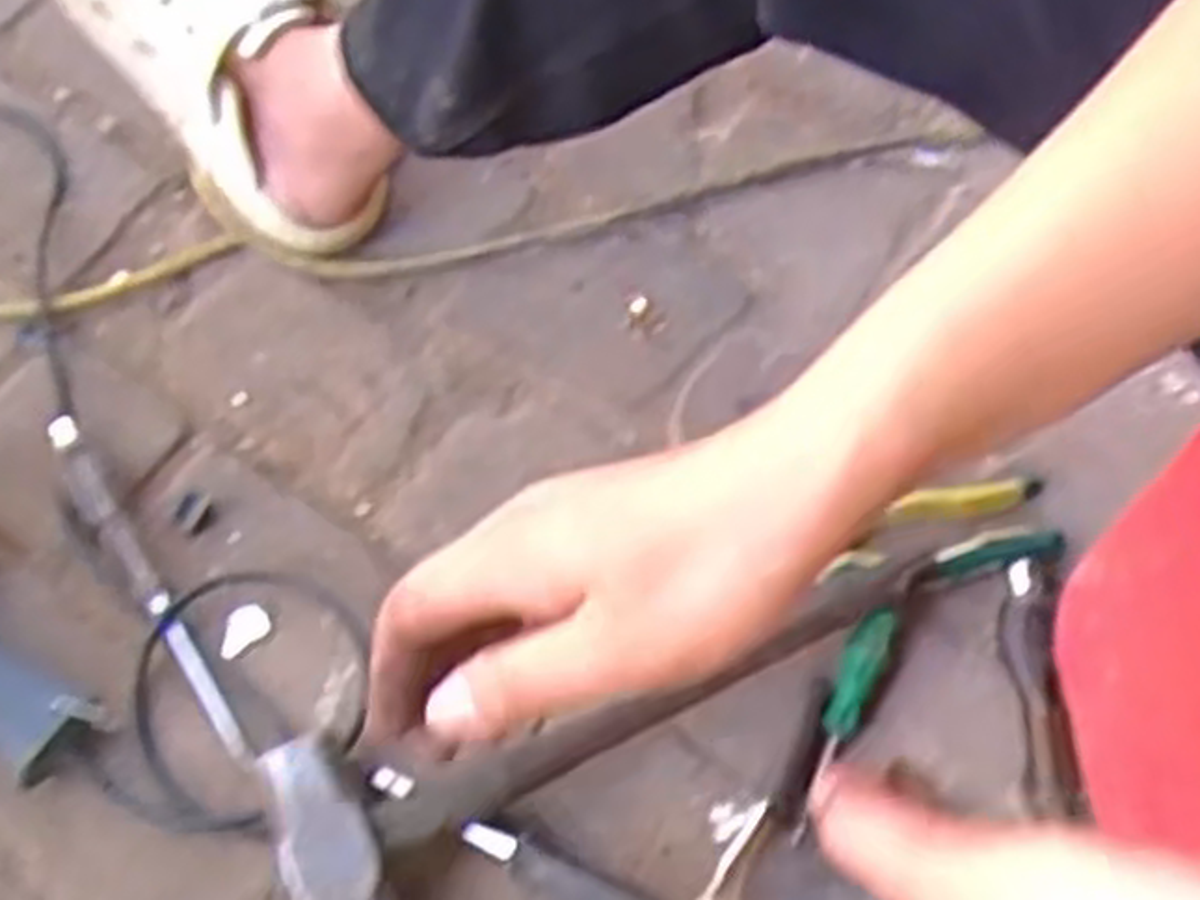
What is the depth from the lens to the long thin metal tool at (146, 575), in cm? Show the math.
Edges: (53, 417), (235, 759)
Actual span parallel to the image plane ≈ 19.8 cm
Apparent span = √((235 - 53)² + (759 - 417)²) = 387 px
Focal length ≈ 1400 px
Distance = focal length · actual span / apparent span = 1400 · 19.8 / 387 = 71.6 cm
